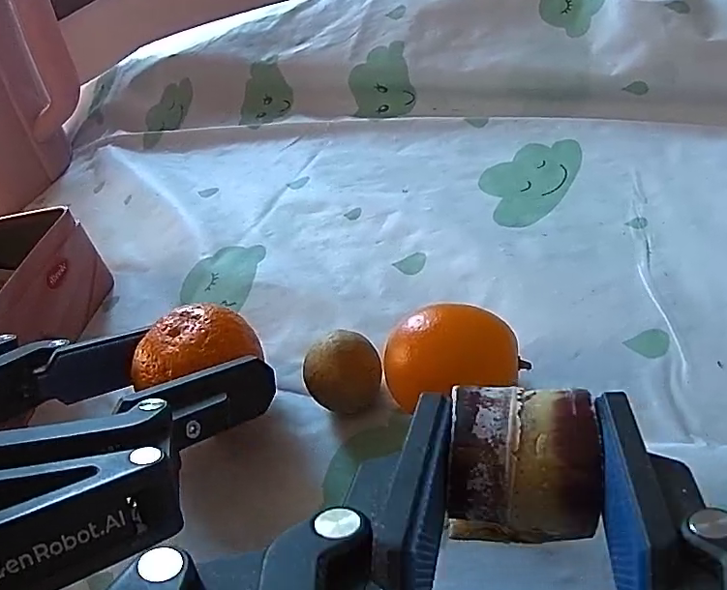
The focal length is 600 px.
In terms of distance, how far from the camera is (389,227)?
25.9 cm

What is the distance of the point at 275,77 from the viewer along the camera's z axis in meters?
0.39

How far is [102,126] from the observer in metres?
0.49

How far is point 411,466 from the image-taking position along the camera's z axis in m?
0.10

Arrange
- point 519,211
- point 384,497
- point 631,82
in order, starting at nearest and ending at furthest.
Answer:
point 384,497
point 519,211
point 631,82

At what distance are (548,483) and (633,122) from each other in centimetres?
22.9

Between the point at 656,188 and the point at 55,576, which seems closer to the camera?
the point at 55,576

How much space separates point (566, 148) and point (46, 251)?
26.1 centimetres

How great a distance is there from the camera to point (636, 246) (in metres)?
0.20

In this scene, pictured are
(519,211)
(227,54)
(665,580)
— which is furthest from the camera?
(227,54)

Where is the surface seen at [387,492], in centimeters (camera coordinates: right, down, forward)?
(0.3, 3.2, 9.2)

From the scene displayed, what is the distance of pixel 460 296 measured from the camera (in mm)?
215

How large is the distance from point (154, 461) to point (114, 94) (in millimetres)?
451

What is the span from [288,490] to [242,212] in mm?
174

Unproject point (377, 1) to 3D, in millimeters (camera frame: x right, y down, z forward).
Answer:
(1, -191, 358)

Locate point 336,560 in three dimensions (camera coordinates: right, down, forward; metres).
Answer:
(-0.005, 0.036, 0.076)

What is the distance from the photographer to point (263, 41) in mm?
396

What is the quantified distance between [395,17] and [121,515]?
325mm

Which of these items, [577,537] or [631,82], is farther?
[631,82]

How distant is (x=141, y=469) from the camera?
0.12 metres

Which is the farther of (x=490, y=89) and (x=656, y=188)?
(x=490, y=89)

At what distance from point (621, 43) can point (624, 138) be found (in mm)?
58

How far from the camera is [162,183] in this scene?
373 mm
